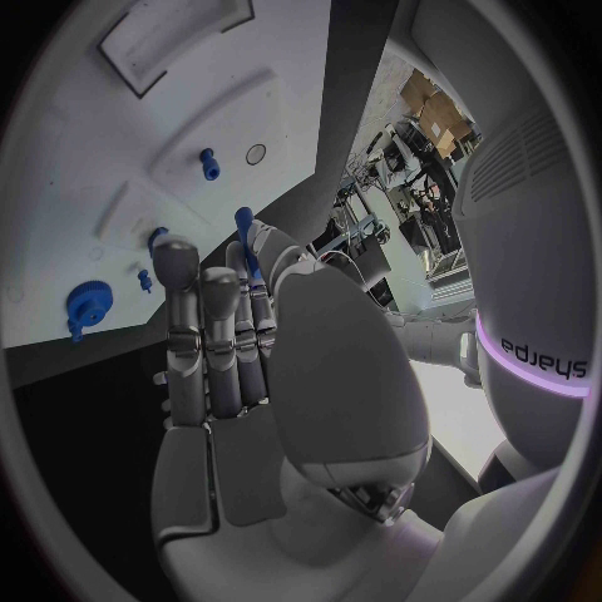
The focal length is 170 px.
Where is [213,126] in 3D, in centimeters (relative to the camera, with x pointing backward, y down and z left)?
(-9.0, -10.3, 6.1)

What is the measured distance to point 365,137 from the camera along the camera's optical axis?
1609 mm

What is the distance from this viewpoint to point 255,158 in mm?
145

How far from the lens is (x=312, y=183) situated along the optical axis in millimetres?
275

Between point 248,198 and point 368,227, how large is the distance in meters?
1.514

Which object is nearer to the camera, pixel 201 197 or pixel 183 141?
pixel 183 141

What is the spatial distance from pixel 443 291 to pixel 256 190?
12.545 feet

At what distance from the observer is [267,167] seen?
16.9 cm

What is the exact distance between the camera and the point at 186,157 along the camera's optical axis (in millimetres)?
95

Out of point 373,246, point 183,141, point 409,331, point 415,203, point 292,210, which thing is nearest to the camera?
point 183,141

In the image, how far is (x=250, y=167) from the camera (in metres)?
0.152

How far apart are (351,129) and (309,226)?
0.272 m

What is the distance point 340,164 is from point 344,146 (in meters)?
0.046

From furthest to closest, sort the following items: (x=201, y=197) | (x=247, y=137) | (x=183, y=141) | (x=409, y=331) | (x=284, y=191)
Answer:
1. (x=409, y=331)
2. (x=284, y=191)
3. (x=201, y=197)
4. (x=247, y=137)
5. (x=183, y=141)

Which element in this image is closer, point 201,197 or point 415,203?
point 201,197

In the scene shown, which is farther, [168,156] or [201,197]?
[201,197]

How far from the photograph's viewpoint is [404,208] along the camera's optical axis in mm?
2342

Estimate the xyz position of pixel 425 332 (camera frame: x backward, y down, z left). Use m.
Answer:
(-0.366, 0.069, -0.339)

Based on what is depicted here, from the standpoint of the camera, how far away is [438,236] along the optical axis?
6.627ft

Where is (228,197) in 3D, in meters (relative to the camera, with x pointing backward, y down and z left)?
(-0.169, -0.094, 0.078)

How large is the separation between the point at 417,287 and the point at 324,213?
3442 mm

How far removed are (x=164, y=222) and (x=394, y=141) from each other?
274.8 centimetres

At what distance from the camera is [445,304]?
8.368 ft
